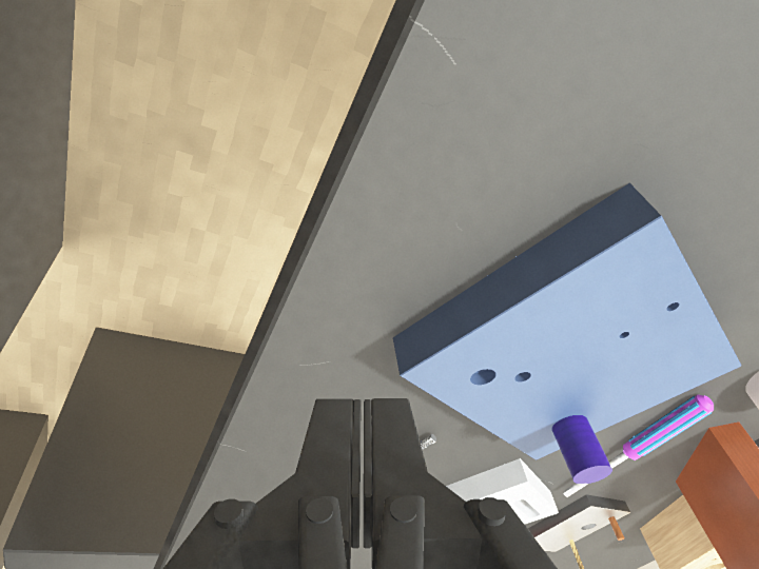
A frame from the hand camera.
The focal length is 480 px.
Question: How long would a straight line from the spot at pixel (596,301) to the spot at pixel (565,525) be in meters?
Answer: 0.346

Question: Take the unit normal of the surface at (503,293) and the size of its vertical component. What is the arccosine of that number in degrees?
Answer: 90

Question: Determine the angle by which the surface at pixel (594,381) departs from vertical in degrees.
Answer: 90

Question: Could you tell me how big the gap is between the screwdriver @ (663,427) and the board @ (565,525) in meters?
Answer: 0.038

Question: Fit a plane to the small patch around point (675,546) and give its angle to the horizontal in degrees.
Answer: 90

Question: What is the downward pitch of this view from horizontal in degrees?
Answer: 46

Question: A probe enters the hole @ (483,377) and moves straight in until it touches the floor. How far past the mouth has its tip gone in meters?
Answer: 0.008

